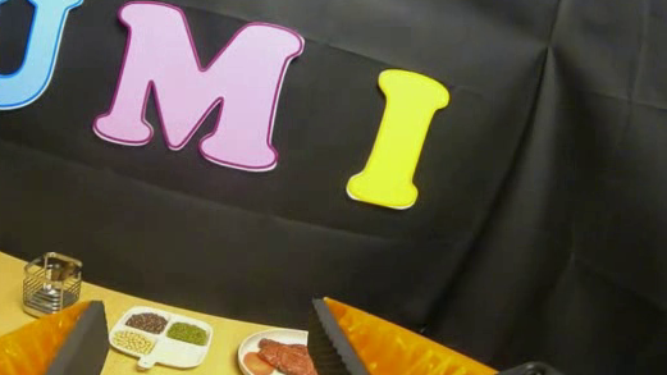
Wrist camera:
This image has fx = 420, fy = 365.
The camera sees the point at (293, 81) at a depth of 0.745m.
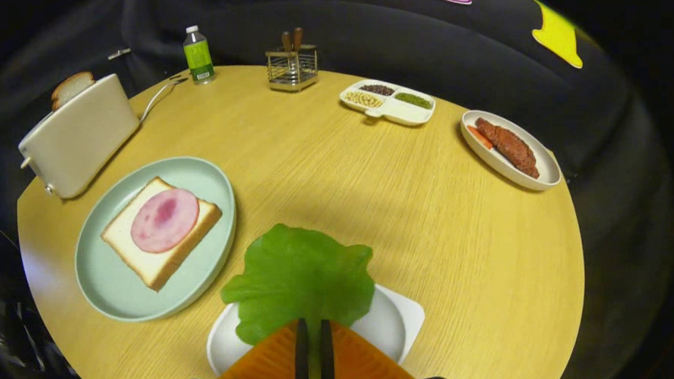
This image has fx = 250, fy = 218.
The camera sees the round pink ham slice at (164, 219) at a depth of 0.198m.
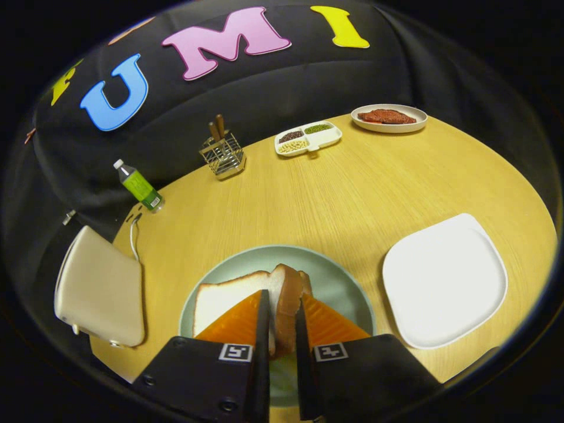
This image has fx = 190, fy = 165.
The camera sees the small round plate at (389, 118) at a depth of 0.349m.
